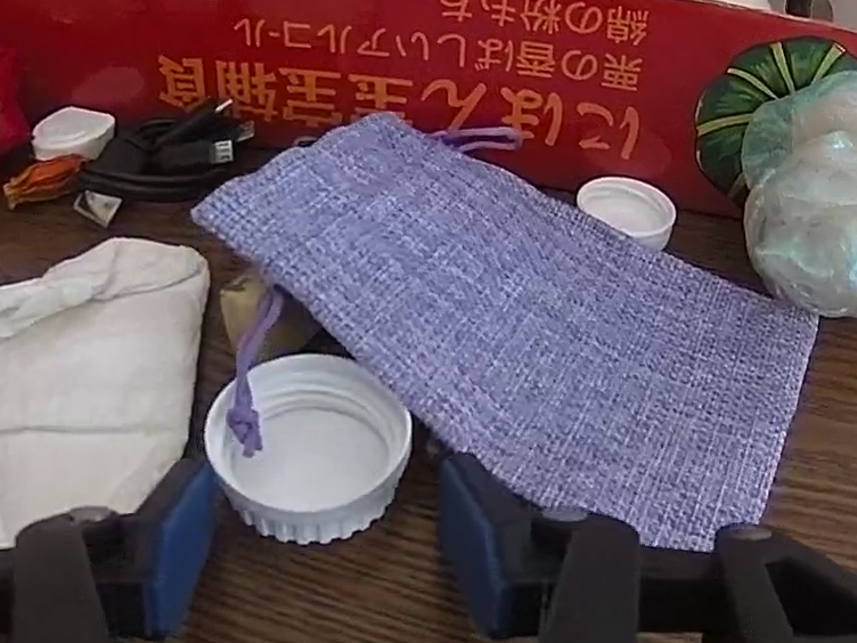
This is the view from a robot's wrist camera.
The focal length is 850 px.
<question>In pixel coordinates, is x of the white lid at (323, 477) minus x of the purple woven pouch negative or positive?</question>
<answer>negative</answer>
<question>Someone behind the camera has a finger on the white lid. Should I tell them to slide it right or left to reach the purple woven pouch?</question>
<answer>right</answer>
